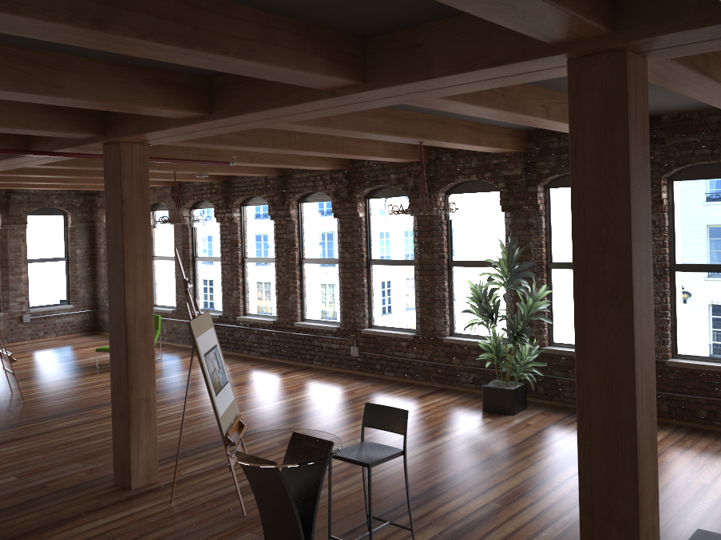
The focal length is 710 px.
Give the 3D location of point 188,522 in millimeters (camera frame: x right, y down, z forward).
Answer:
(-1342, 1973, 5624)

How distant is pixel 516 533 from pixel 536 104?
333 cm

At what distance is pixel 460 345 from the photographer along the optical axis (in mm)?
9665

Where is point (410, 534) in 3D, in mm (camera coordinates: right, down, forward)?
(369, 1942, 5341)

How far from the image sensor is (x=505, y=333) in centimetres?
854

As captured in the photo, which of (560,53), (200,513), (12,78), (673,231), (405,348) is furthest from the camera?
(405,348)

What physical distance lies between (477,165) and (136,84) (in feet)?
18.2

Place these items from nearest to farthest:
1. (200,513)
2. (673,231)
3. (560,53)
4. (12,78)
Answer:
(560,53) < (12,78) < (200,513) < (673,231)

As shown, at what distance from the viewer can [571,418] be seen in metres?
8.24

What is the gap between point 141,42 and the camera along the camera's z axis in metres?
3.03

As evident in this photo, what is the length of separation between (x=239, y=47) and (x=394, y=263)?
23.8 ft

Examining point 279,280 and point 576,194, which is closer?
point 576,194

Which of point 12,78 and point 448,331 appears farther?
point 448,331

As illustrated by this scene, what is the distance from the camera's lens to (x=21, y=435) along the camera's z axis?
808 cm

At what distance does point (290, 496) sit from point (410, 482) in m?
2.28

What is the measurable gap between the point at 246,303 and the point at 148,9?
9.98 m

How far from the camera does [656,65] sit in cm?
387

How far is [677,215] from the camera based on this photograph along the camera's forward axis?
7.92 m

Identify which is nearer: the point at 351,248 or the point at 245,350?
the point at 351,248

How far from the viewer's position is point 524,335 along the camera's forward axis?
825 centimetres

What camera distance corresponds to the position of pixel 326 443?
4.54 m

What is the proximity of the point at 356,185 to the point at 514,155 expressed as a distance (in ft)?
9.01

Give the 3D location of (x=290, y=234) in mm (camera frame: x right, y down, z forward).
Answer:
(-1167, -585, 11708)
